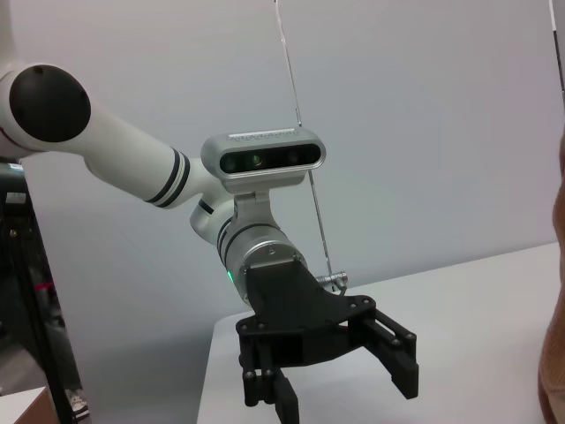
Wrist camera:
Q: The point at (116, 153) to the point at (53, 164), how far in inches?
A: 16 in
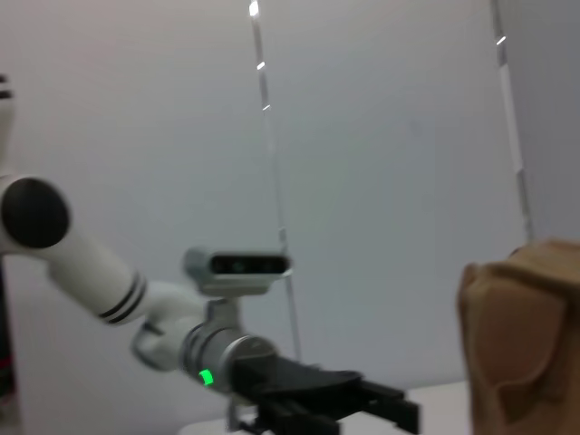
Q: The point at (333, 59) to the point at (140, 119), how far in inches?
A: 13 in
